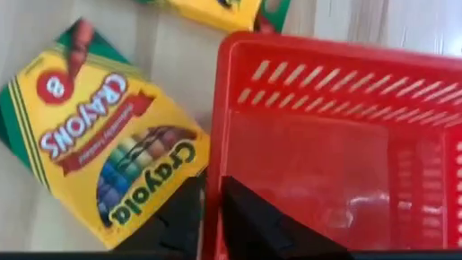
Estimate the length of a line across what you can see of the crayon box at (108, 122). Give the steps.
Actual size ≈ 7.0 cm
Edges: (44, 183), (151, 83)
Apparent size = √((151 - 44)² + (183 - 83)²) = 146 px
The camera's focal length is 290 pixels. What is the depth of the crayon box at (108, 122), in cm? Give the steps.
Distance = focal length × actual size / apparent size = 290 × 7.0 / 146 = 13.9 cm
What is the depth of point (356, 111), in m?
0.146
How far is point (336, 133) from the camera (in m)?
0.156
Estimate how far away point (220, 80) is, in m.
0.100
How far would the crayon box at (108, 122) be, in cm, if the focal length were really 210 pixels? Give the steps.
Distance = focal length × actual size / apparent size = 210 × 7.0 / 146 = 10.1 cm
